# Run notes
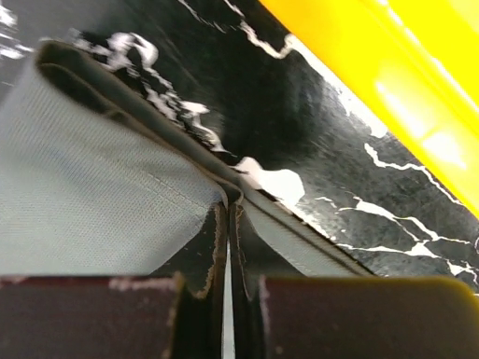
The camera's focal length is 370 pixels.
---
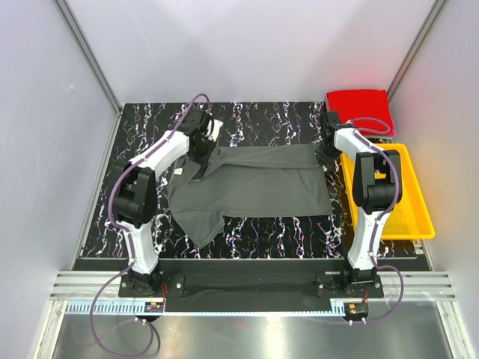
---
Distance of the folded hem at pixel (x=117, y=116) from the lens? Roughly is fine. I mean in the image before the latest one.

The camera is 147 millimeters from the folded hem at pixel (x=117, y=116).

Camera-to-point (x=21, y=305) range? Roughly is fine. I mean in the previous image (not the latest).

It's about 33 millimeters away.

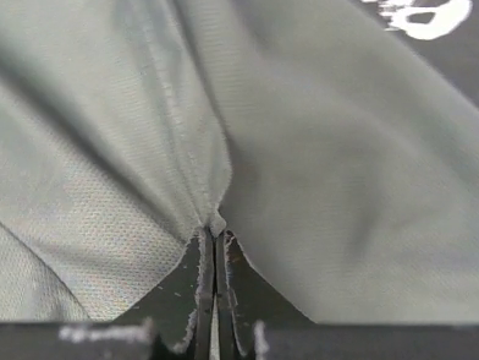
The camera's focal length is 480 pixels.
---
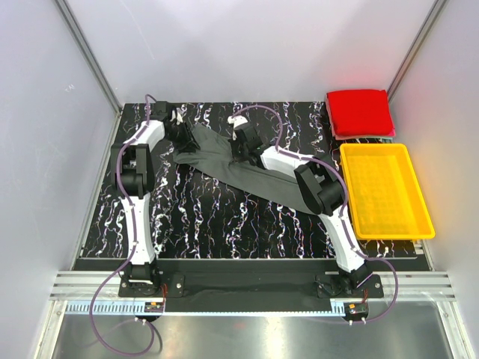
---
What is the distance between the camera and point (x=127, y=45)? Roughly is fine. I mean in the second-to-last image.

I'd estimate 158 millimeters.

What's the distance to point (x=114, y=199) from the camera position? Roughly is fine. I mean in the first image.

I'd estimate 164 millimeters.

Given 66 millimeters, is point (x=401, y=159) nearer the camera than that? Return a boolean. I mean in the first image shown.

false

